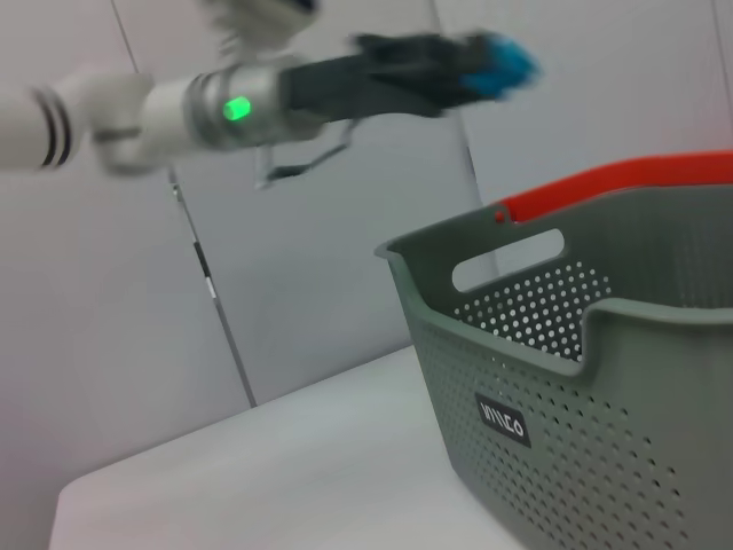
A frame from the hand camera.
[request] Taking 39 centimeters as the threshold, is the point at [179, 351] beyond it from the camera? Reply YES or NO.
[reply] YES
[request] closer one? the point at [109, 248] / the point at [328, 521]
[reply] the point at [328, 521]
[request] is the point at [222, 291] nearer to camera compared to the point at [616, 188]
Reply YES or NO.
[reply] NO
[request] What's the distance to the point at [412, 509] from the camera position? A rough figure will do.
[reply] 56 centimeters
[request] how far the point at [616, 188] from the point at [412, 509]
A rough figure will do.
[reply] 33 centimeters
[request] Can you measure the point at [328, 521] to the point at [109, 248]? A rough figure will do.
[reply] 42 centimeters
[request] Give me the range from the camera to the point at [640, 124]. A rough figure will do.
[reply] 64 centimeters
